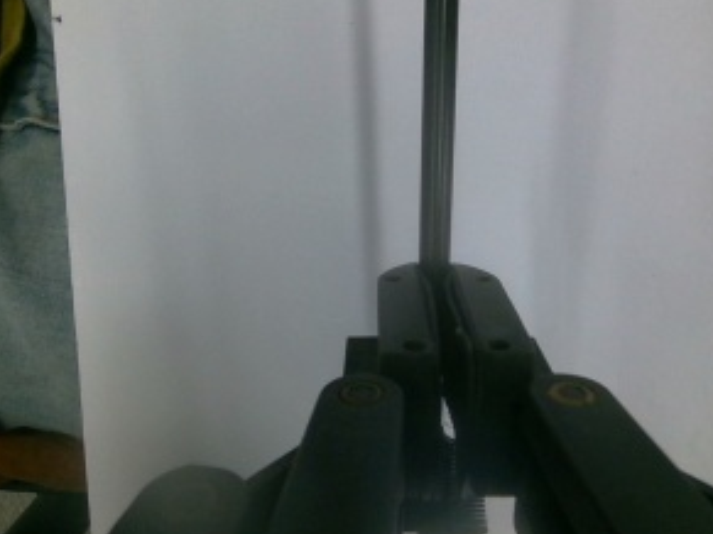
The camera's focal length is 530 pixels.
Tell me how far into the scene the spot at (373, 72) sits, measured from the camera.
That's 0.16m.
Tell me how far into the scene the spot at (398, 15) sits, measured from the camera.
That's 0.16m.
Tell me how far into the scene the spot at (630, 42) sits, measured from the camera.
That's 0.15m.
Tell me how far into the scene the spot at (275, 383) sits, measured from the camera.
That's 0.18m.
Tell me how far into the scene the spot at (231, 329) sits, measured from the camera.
That's 0.18m.
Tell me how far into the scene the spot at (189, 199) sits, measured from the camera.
That's 0.17m.
